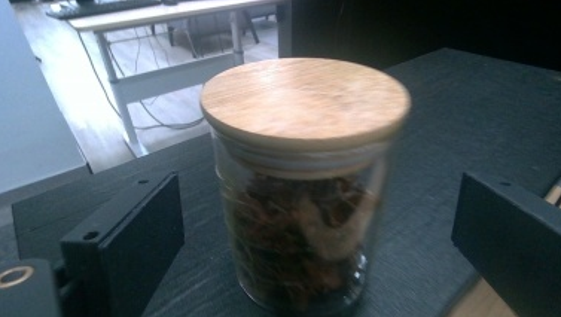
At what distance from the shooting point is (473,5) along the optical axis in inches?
30.04

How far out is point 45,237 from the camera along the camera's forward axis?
0.17 meters

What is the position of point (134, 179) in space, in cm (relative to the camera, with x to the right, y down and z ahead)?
(-9.6, 1.4, 21.4)

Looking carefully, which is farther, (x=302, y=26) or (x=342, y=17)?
(x=302, y=26)

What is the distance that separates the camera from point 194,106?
2336 mm

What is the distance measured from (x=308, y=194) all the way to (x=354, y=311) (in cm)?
6.9

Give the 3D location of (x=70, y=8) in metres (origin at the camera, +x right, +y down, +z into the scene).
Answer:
(-0.904, -0.648, 1.412)

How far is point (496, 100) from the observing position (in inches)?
11.88

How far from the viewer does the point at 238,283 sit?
146 millimetres

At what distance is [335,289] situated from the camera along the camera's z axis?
122 millimetres

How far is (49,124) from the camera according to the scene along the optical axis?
1.44 m

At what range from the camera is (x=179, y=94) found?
2493 millimetres

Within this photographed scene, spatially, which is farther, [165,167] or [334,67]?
[165,167]

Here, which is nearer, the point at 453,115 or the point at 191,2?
the point at 453,115

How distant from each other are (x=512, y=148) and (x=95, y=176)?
0.30 m

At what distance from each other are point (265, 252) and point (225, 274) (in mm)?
46

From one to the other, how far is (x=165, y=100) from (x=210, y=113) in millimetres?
2494

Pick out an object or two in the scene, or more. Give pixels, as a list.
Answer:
- glass jar (307, 182)
